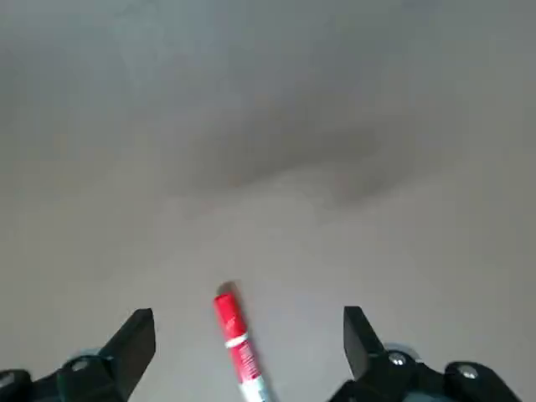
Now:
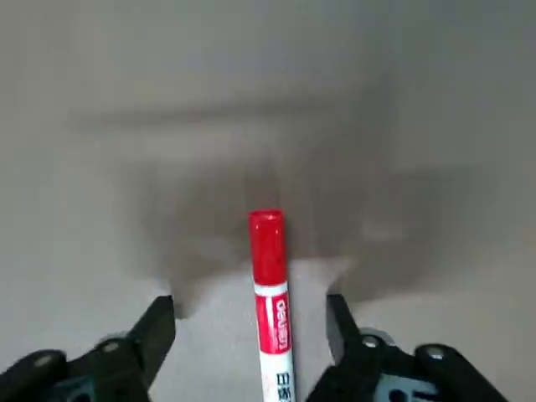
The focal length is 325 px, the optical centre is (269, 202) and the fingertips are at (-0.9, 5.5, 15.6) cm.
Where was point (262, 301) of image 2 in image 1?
[231, 347]
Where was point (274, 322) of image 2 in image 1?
[241, 361]
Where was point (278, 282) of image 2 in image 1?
[239, 335]
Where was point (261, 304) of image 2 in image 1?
[231, 349]
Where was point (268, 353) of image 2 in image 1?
[241, 382]
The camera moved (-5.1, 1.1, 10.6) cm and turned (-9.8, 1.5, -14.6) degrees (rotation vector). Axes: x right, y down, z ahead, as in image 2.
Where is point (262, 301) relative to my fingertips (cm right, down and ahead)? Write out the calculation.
In image 1: (231, 347)
Lens distortion: small
Corrected for the turn = (231, 347) rotated by (9.8, -1.5, 14.6) degrees = (198, 271)
Disparity in x = 198 − 262 = -64 px
Pixels from centre = 198 − 269 = -71 px
Depth = (focal length × move right − pixels from centre × move ahead) / disparity = (325 × (-5.1) − (-71) × 10.6) / (-64) = (-1657.5 − (-752.6)) / (-64) = -904.9 / (-64) = 14.1 cm
Right of the camera = (x − centre x) × depth / focal length = (262 − 269) × 14.1 / 325 = -0.3 cm
Down from the camera = (y − centre y) × depth / focal length = (301 − 202) × 14.1 / 325 = 4.3 cm
From the fingertips = (right, down, depth) − fingertips = (-0.3, 4.3, 14.1) − (-0.9, 5.5, 15.6) = (0.6, -1.2, -1.5) cm
Would the fingertips close on that exact spot? maybe
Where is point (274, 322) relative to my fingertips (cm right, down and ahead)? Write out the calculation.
In image 1: (241, 361)
Lens distortion: small
Corrected for the turn = (241, 361) rotated by (9.8, -1.5, 14.6) degrees = (204, 286)
Disparity in x = 204 − 274 = -70 px
Pixels from centre = 204 − 269 = -65 px
Depth = (focal length × move right − pixels from centre × move ahead) / disparity = (325 × (-5.1) − (-65) × 10.6) / (-70) = (-1657.5 − (-689)) / (-70) = -968.5 / (-70) = 13.8 cm
Right of the camera = (x − centre x) × depth / focal length = (274 − 269) × 13.8 / 325 = 0.2 cm
Down from the camera = (y − centre y) × depth / focal length = (322 − 202) × 13.8 / 325 = 5.1 cm
From the fingertips = (right, down, depth) − fingertips = (0.2, 5.1, 13.8) − (-0.9, 5.5, 15.6) = (1.1, -0.4, -1.8) cm
Would the fingertips close on that exact spot? yes
